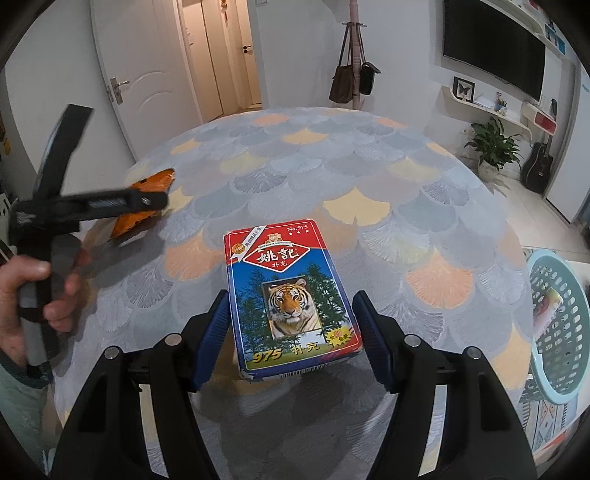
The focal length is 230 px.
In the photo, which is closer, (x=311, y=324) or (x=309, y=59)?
(x=311, y=324)

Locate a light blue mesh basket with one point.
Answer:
(561, 325)

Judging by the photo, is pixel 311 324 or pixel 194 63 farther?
pixel 194 63

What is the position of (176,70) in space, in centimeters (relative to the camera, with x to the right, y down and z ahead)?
(-102.1, -145.0, 133.6)

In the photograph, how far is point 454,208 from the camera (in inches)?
6.82

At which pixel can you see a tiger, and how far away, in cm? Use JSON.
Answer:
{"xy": [290, 299], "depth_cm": 10.3}

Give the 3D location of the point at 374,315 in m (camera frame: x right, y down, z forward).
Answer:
(0.035, 0.033, 0.091)

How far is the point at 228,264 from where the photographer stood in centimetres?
11.5

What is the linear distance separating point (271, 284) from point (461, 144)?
6.740 feet

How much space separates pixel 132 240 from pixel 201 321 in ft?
0.560

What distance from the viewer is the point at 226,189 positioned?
221 mm

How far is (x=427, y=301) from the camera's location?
0.411ft

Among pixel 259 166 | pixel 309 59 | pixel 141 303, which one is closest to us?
pixel 141 303

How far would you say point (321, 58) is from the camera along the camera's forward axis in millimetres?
1182

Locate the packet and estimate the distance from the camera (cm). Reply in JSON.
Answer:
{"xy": [155, 182], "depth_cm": 23.0}

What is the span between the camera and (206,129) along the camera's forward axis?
13.73 inches

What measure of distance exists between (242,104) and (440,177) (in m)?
3.324

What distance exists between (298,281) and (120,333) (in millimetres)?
151

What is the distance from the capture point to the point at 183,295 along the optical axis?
0.148 metres

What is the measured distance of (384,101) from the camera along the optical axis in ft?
4.394
